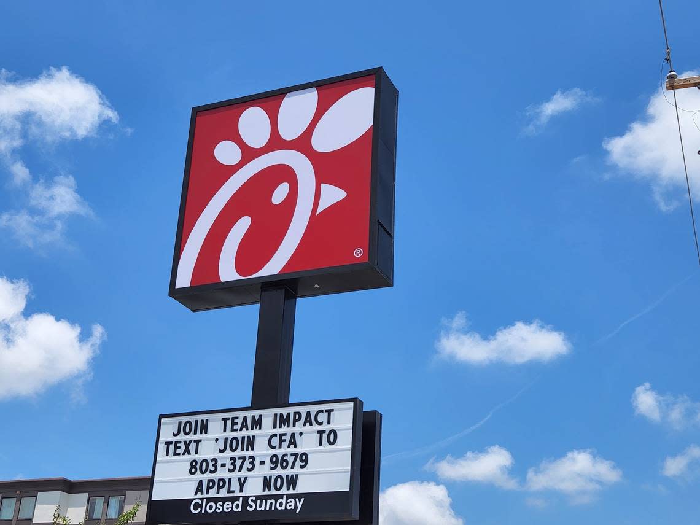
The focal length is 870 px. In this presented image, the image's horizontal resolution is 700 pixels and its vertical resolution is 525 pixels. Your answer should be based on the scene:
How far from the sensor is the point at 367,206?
1402cm

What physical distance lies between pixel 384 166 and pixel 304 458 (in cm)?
506

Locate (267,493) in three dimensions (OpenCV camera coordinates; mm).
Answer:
(-1173, 3279, 12383)

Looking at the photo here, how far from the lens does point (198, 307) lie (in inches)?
605

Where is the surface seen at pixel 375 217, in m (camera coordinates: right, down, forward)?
(0.40, -0.71, 13.84)

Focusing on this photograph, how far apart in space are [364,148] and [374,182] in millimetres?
764

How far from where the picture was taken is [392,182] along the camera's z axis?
1477 centimetres

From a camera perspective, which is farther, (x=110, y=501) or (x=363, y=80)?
(x=110, y=501)

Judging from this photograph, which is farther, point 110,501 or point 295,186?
point 110,501

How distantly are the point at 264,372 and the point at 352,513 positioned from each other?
277 cm

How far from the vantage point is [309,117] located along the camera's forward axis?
15.4 metres

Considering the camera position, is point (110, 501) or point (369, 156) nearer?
point (369, 156)

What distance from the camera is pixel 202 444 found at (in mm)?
13055

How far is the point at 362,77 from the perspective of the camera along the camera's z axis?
15320mm

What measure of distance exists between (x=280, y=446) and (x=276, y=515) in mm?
973

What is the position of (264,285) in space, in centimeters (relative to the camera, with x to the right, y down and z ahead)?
(-140, 38, 1433)

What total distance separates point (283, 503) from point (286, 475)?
380 mm

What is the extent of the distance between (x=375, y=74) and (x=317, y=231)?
122 inches

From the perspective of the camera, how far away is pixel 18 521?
178ft

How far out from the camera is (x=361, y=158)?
14.5 meters

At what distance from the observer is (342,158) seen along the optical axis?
1466 cm
